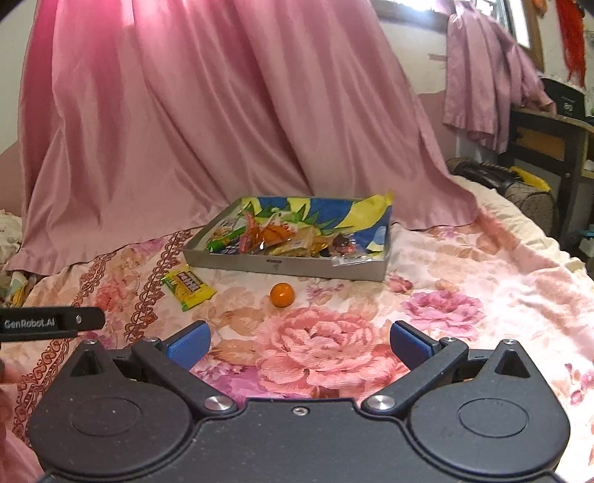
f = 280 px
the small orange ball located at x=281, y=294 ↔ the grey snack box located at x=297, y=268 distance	59 millimetres
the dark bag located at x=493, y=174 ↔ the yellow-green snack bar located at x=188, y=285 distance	748 millimetres
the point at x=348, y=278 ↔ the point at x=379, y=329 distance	105 millimetres
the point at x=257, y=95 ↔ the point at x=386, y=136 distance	326 millimetres
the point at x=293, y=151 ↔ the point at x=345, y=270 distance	384 millimetres
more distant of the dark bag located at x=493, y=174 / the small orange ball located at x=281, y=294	The dark bag
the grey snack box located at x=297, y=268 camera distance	418 millimetres
